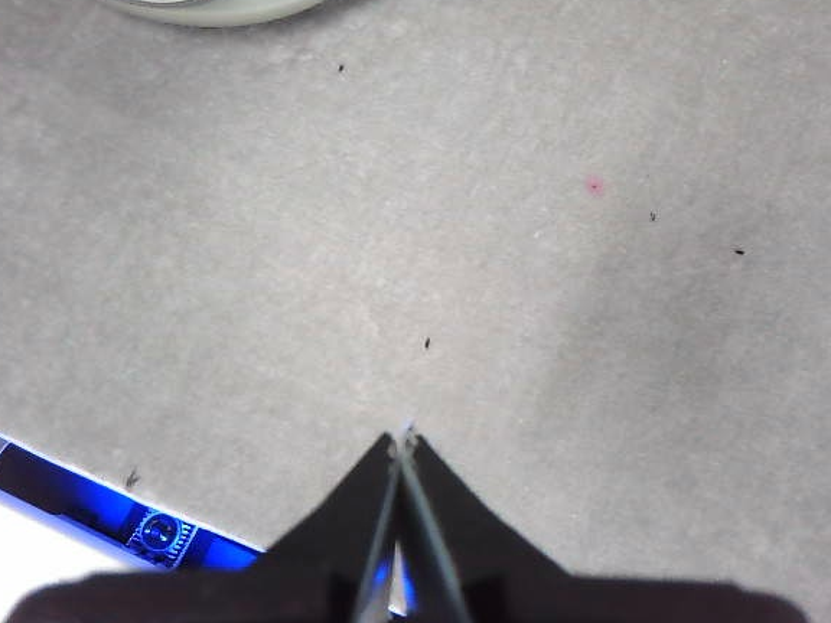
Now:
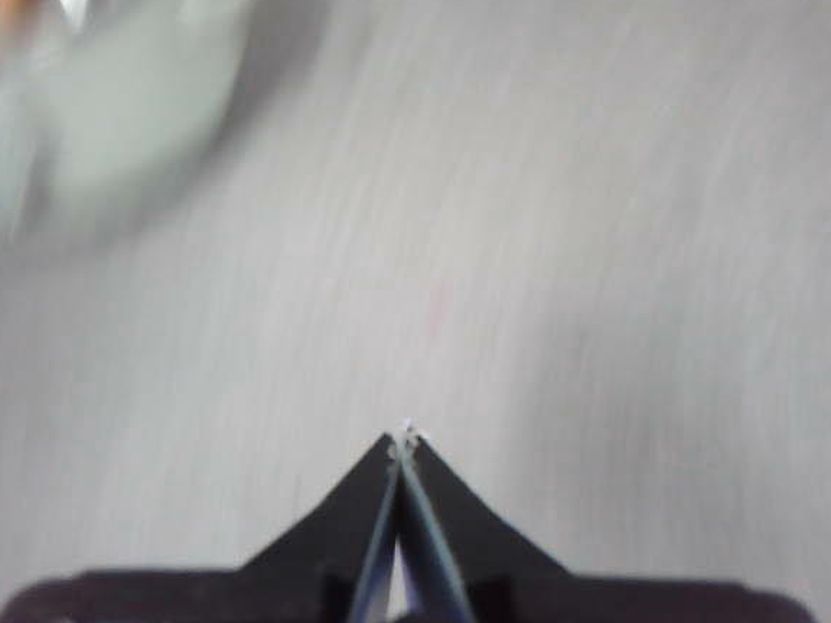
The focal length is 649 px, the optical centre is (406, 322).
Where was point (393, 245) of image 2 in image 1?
[567, 102]
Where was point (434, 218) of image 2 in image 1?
[617, 78]
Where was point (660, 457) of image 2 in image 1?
[797, 376]
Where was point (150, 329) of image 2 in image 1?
[310, 151]
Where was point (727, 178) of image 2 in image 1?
out of view
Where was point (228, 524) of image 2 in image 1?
[367, 356]
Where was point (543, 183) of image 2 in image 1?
[745, 57]
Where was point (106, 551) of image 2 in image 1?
[255, 358]
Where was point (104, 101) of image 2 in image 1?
out of view
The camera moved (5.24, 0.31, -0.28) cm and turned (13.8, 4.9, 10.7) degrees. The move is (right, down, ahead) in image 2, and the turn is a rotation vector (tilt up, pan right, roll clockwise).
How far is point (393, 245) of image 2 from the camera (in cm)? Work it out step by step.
Match in image 1: (567, 102)
Lens distortion: small
With the camera's turn undone = (567, 102) rotated by (-13.8, -4.9, -10.7) degrees = (476, 248)
Disparity in x = 476 - 393 = 83 px
Pixels from centre = 476 - 406 = 70 px
Depth = (focal length * move right - pixels from centre * move ahead) / disparity = (649 * 5.24 - 70 * (-0.28)) / 83 = (3400.76 - (-19.6)) / 83 = 3420.36 / 83 = 41.2 cm
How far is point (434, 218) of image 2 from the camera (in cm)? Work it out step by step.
Match in image 1: (617, 78)
Lens distortion: small
With the camera's turn undone = (617, 78) rotated by (-13.8, -4.9, -10.7) degrees = (516, 220)
Disparity in x = 516 - 434 = 82 px
Pixels from centre = 516 - 406 = 110 px
Depth = (focal length * move right - pixels from centre * move ahead) / disparity = (649 * 5.24 - 110 * (-0.28)) / 82 = (3400.76 - (-30.8)) / 82 = 3431.56 / 82 = 41.8 cm
